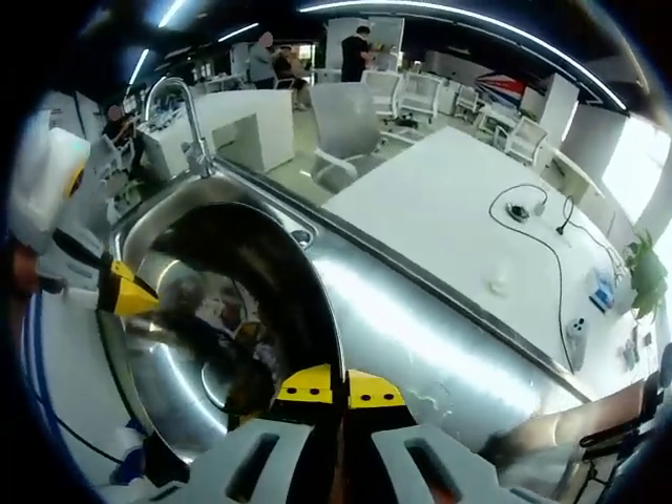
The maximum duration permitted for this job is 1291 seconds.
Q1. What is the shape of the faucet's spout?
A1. Curved, like an arch

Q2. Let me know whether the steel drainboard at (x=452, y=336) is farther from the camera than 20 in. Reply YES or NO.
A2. NO

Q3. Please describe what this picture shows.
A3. A wide-angle view shows a gripper with yellow-tipped fingers over a metal sink and counter, with white tables, office chairs and several people in the room beyond.

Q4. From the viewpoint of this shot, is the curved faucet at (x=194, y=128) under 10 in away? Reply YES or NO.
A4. NO

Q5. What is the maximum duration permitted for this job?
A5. The maximum permitted duration is 1291 seconds.

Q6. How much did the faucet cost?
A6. The photo cannot show its price

